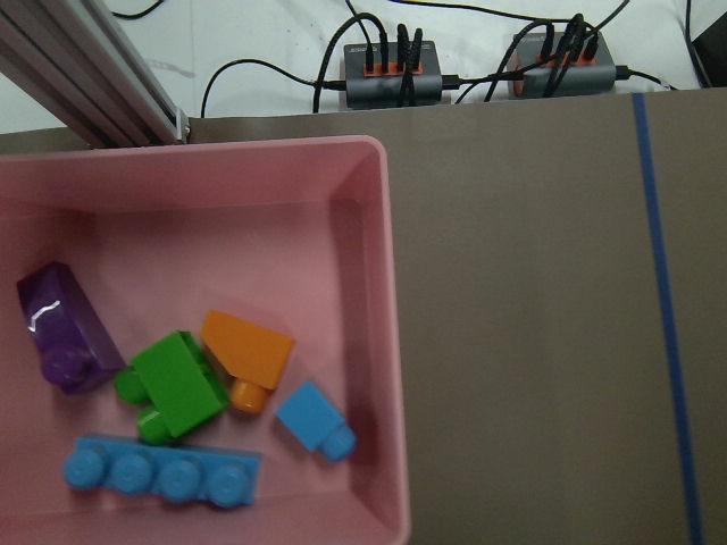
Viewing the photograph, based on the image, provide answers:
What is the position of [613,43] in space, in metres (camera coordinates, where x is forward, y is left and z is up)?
(0.558, -0.265, 0.242)

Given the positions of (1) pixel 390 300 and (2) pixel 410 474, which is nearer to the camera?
(1) pixel 390 300

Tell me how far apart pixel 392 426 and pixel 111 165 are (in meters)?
0.23

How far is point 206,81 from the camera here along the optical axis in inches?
21.25

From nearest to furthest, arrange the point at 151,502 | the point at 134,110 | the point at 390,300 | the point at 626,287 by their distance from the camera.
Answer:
the point at 390,300 → the point at 134,110 → the point at 151,502 → the point at 626,287

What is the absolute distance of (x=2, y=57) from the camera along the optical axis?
0.27m

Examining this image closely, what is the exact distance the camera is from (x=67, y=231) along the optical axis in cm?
40.3

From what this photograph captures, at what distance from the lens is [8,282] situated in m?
0.40

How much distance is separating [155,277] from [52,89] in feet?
0.49

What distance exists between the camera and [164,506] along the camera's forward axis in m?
0.38

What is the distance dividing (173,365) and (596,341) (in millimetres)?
315

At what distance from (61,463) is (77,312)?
11.3cm

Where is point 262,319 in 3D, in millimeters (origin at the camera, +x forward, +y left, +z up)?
(399, 77, -37)

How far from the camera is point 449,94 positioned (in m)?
0.53

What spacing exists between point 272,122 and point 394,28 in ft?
0.70

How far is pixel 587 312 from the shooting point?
40.9 centimetres

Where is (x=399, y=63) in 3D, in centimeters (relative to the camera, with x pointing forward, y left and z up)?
(50.4, -3.3, 20.0)

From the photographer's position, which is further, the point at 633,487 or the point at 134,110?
the point at 633,487

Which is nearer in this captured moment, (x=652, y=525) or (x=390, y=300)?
(x=390, y=300)

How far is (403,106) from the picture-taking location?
48.2 cm

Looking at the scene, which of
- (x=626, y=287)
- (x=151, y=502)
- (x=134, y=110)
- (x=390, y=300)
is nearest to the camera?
(x=390, y=300)

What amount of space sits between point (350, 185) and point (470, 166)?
105 mm

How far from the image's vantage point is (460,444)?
39.0cm
